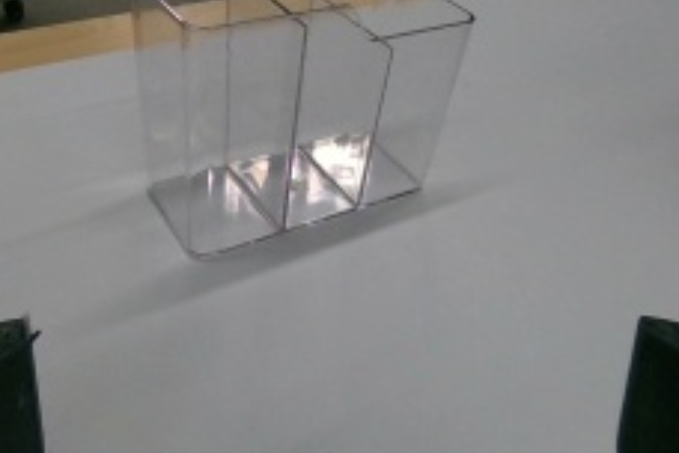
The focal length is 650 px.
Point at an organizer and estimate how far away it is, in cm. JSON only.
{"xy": [299, 55], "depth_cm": 22.7}
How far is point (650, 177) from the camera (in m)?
0.344
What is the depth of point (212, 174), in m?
0.248
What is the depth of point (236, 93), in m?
0.228
